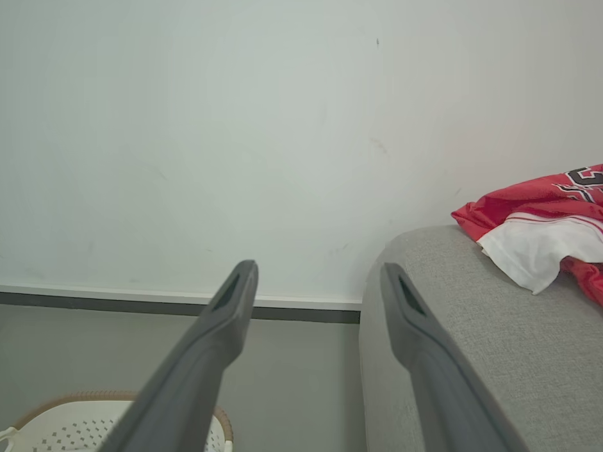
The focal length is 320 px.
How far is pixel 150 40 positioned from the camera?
1.787 feet

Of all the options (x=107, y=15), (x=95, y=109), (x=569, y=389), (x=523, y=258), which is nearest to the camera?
(x=569, y=389)

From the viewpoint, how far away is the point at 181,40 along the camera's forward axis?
540 mm

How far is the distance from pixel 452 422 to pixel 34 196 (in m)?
0.89

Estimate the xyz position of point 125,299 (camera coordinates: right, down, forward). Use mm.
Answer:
(-441, 184, 784)

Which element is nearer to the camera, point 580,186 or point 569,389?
point 569,389

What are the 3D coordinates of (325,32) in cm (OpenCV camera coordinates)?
(3.8, -30.7, 51.2)

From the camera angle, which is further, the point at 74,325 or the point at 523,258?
the point at 74,325

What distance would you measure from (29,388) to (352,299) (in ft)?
2.30

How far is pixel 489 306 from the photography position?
0.967 ft

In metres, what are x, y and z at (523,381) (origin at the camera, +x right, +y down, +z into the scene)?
(0.173, 0.121, 0.218)

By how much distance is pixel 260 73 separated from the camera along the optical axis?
1.797 ft

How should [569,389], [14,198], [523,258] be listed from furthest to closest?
[14,198] > [523,258] > [569,389]

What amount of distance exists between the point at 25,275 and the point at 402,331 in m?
1.03

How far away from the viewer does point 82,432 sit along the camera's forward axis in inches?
17.43

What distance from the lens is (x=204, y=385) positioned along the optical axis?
6.8 cm

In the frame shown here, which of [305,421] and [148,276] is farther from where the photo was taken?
[148,276]

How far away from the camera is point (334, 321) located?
0.76m

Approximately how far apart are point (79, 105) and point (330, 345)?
69.7 centimetres

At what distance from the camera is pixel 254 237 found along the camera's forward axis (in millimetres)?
686

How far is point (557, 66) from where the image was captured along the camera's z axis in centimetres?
48.7

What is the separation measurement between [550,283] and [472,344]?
107 mm

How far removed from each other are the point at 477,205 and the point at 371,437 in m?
0.33
